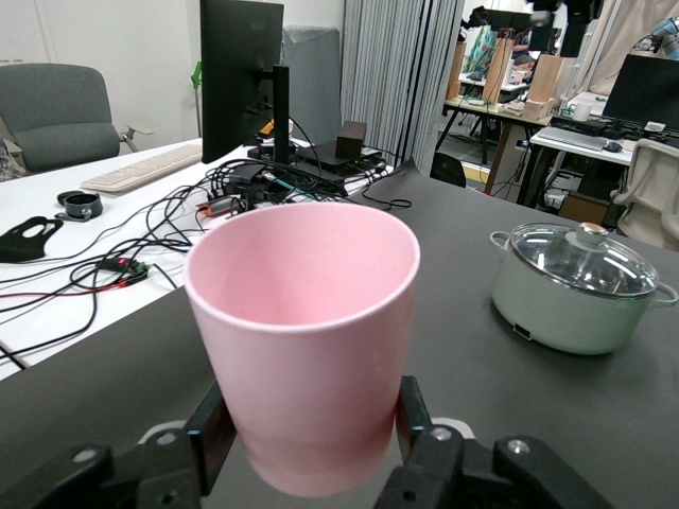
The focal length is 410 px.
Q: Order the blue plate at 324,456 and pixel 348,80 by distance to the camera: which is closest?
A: not found
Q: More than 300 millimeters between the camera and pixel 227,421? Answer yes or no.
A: no
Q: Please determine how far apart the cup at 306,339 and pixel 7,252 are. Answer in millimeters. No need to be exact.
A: around 926 millimeters
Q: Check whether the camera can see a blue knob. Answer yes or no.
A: no
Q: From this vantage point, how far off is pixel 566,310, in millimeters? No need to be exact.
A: around 638 millimeters
